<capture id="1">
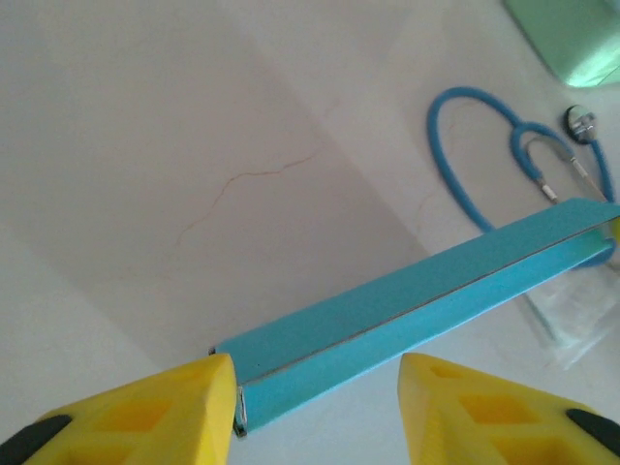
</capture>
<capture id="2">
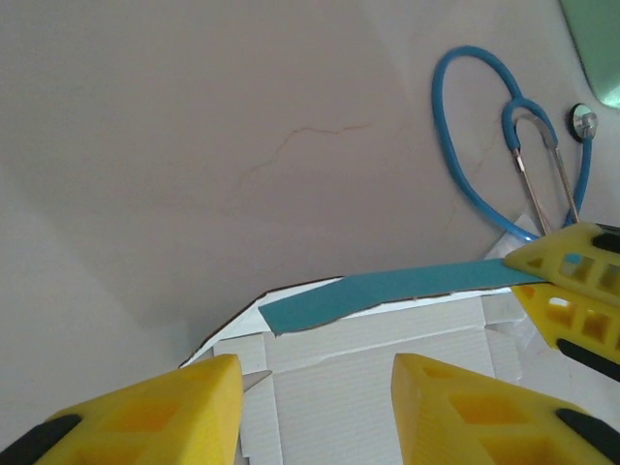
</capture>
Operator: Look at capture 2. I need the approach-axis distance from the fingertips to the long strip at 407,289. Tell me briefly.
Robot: 4.6 cm ahead.
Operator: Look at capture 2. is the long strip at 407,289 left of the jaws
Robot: No
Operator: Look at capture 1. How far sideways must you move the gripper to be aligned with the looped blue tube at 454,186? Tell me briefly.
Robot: Estimate: 12.5 cm right.
